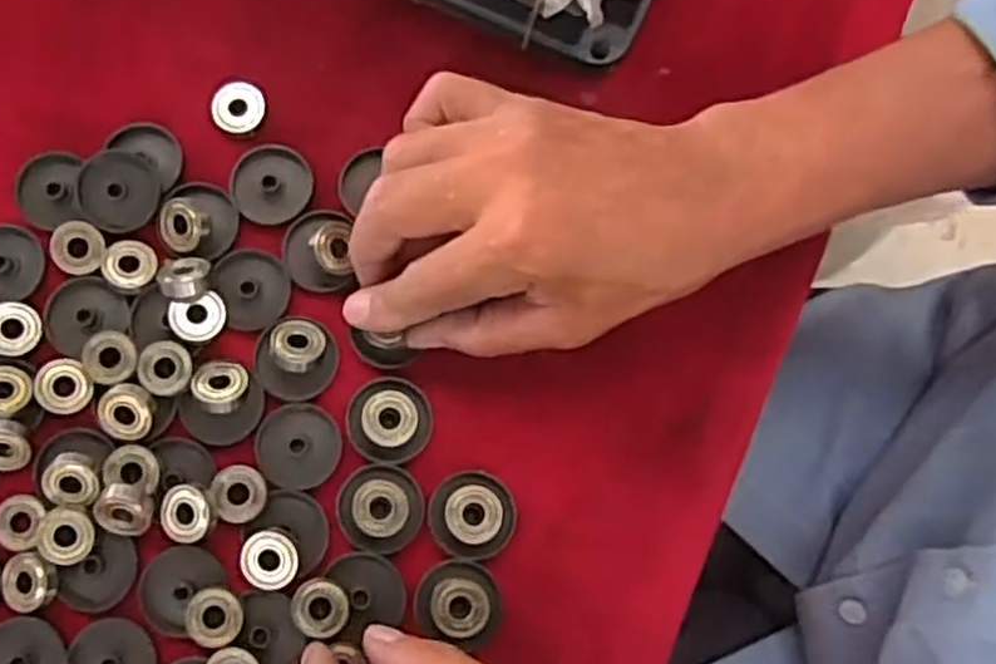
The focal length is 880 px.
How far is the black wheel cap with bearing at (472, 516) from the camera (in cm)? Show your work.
Edge pixels: (428, 516), (517, 516)
True size ≈ 3.4 cm
Apparent size = 517 - 428 = 89 px
Distance from the camera = focal length × true size / apparent size = 880 × 3.4 / 89 = 33.6 cm
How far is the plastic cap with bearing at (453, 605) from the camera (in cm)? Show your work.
Edge pixels: (458, 561), (458, 647)
True size ≈ 3.2 cm
Apparent size = 647 - 561 = 86 px
Distance from the camera = focal length × true size / apparent size = 880 × 3.2 / 86 = 32.7 cm
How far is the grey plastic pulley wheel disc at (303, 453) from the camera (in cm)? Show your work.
Edge pixels: (298, 404), (298, 492)
True size ≈ 3.4 cm
Apparent size = 492 - 404 = 88 px
Distance from the camera = focal length × true size / apparent size = 880 × 3.4 / 88 = 34.0 cm
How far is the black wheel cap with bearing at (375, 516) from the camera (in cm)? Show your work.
Edge pixels: (380, 466), (380, 554)
True size ≈ 3.4 cm
Apparent size = 554 - 466 = 88 px
Distance from the camera = focal length × true size / apparent size = 880 × 3.4 / 88 = 34.0 cm
